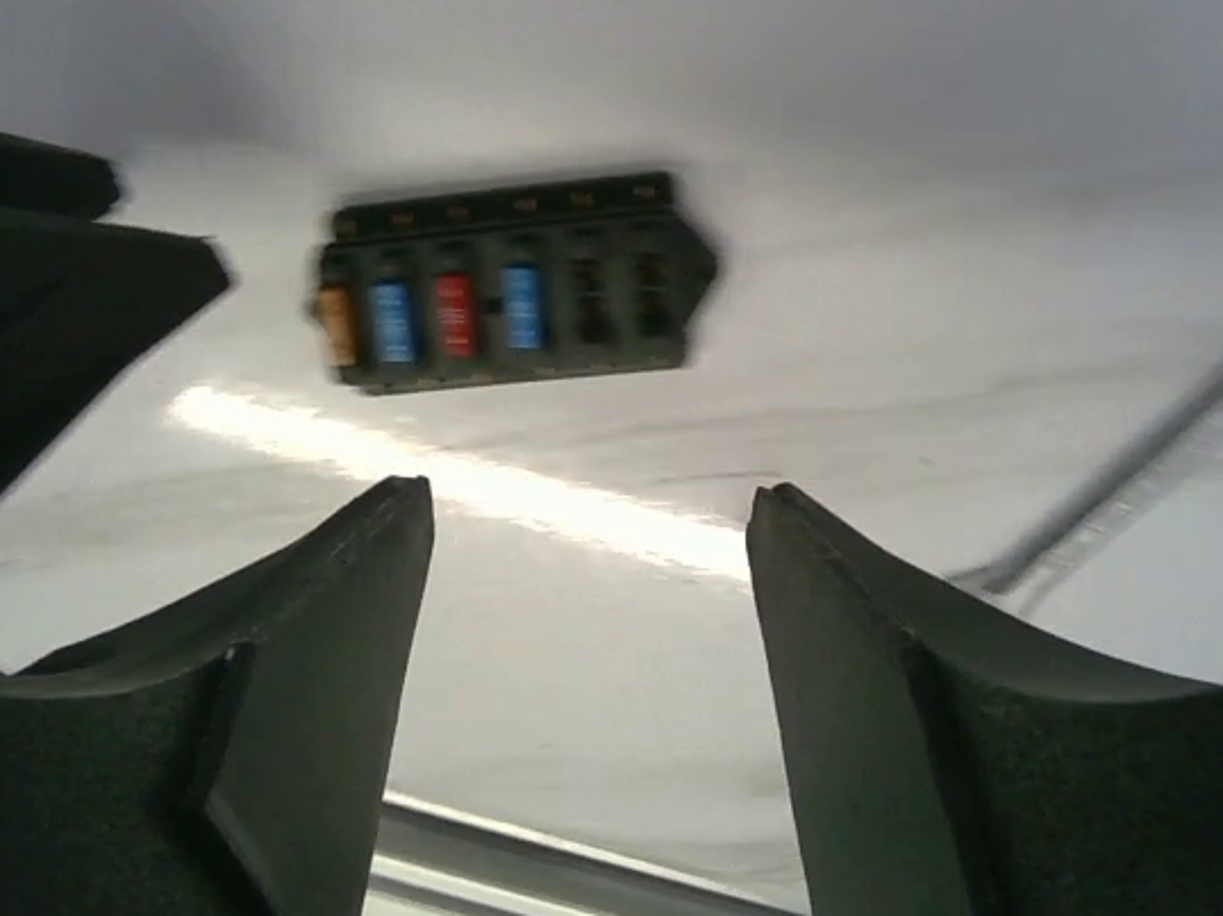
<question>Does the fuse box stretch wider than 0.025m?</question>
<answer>Yes.</answer>
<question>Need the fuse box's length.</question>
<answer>0.11m.</answer>
